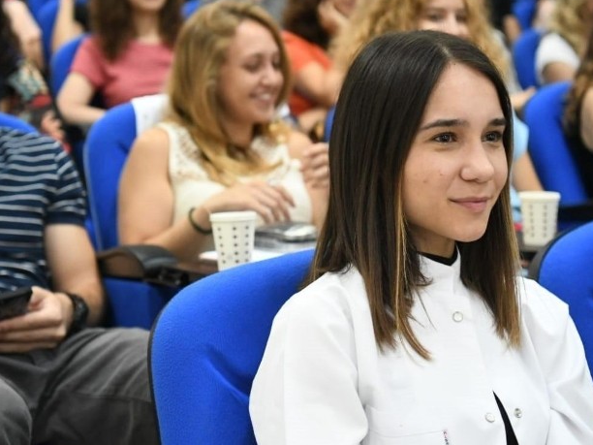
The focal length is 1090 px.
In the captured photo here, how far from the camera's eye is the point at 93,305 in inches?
83.6

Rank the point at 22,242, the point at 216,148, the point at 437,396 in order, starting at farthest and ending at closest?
1. the point at 216,148
2. the point at 22,242
3. the point at 437,396

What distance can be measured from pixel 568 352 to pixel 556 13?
3.29m

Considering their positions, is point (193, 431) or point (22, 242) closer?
point (193, 431)

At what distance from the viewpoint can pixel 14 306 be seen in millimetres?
1841

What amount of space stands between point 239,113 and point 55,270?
651 millimetres

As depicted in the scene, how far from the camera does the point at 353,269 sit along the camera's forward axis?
1308mm

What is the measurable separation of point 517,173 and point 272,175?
0.70 metres

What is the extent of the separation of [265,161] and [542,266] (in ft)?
3.67

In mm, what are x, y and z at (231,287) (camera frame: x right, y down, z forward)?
(-82, 81, 1368)

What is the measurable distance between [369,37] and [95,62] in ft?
3.96

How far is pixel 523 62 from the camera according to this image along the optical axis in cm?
485

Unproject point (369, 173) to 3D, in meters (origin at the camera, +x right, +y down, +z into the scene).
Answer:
(0.09, -0.06, 1.28)

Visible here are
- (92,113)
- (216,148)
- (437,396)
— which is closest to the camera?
(437,396)

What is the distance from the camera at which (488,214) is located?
1344mm

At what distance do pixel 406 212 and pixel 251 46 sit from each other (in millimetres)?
1331

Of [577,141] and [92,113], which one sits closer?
[577,141]

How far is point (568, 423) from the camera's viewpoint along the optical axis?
136 cm

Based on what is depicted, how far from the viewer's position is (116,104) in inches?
148

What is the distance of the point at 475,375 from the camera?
130 cm

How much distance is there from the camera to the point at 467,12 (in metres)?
2.98

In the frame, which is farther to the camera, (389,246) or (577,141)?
(577,141)

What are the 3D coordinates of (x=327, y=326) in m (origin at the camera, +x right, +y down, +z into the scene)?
(0.03, 0.12, 1.23)
